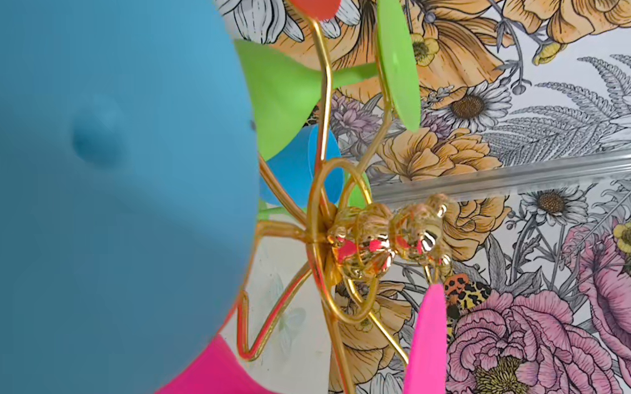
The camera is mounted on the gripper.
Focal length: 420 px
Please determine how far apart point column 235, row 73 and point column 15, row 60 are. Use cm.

4.4 centimetres

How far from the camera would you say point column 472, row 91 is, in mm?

633 millimetres

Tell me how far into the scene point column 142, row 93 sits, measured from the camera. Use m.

0.076 metres

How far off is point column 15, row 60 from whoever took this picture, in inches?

2.3 inches

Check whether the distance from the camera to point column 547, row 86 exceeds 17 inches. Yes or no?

yes

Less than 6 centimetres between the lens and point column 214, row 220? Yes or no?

no

